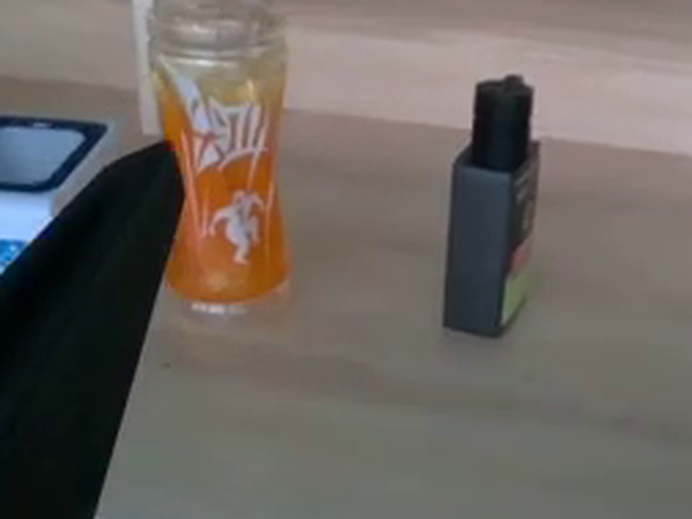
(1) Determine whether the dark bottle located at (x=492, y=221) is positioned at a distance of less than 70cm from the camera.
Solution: Yes
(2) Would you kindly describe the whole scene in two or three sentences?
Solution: A clear, waisted container holding orange liquid and a dark grey, boxy container with a black top stand on a pale wood-look surface. A black shape, probably part of the gripper, comes in from the left, and a white and dark blue object is partly visible behind it. The background is a light, wood-toned surface.
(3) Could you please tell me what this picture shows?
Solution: It shows a clear container of orange liquid with white graphics and a dark rectangular container with a black top, standing on a pale wood-look surface.
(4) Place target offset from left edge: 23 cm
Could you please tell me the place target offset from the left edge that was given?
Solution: The given place target offset from the left edge is 23 cm.
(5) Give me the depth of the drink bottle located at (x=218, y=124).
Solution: 44.9cm
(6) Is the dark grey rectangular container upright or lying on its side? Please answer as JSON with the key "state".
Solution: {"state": "upright"}
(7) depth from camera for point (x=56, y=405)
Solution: 9.1cm
